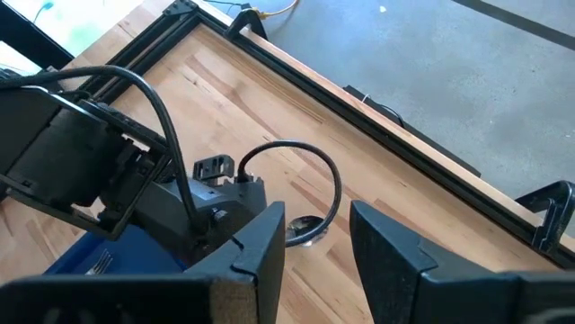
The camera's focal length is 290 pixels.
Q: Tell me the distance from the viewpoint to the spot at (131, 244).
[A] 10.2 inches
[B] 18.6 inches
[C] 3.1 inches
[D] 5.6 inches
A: [B]
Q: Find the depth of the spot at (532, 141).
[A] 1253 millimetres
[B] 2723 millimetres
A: [A]
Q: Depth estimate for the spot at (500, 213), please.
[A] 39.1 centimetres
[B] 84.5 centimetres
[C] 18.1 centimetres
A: [A]
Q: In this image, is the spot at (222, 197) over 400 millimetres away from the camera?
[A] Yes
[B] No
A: [B]
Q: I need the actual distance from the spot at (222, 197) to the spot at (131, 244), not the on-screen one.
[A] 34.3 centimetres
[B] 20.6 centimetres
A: [A]
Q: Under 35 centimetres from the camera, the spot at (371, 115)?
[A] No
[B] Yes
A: [A]
